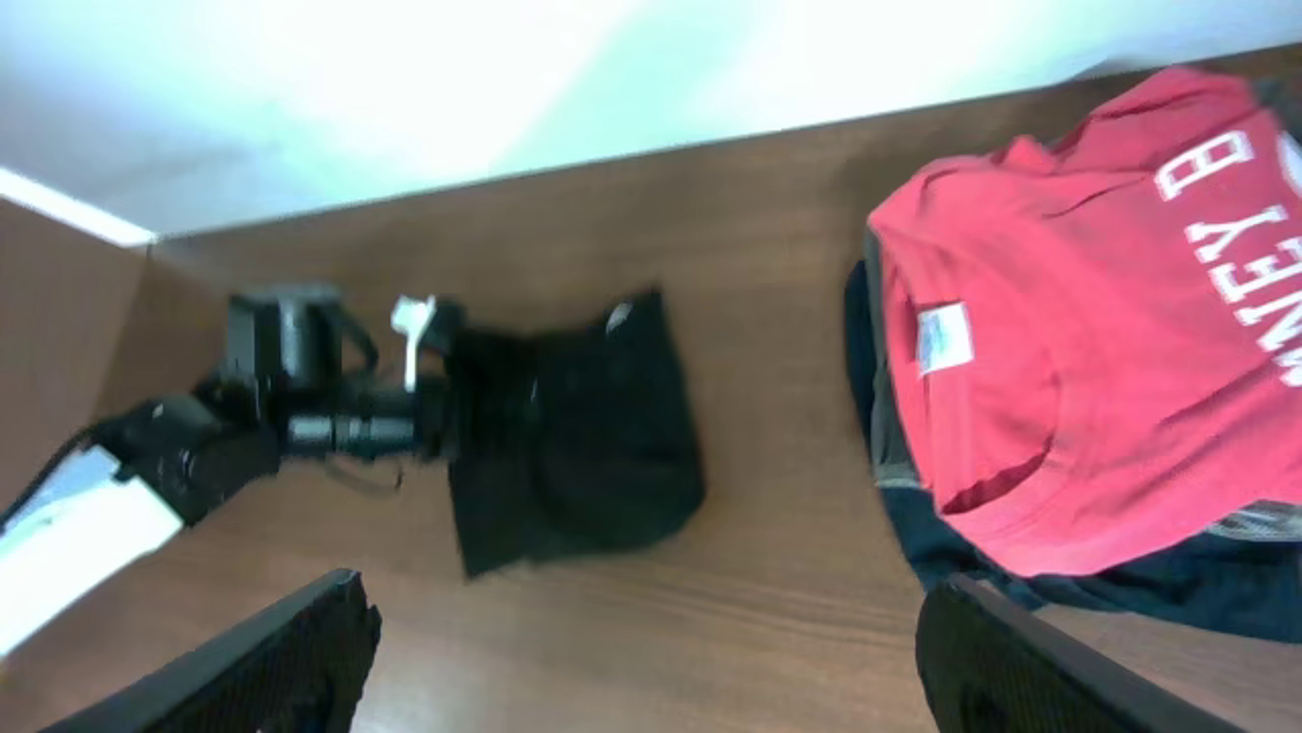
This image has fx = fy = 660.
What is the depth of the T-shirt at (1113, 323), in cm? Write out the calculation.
Real span ≈ 23.5 cm
Edges: (1053, 146), (1185, 536)
Span in pixels = √((1185 − 1053)² + (536 − 146)²) = 412 px
Depth = focal length × real span / span in pixels = 660 × 23.5 / 412 = 37.6 cm
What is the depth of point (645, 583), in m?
0.52
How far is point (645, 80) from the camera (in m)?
0.56
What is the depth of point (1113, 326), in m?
0.35
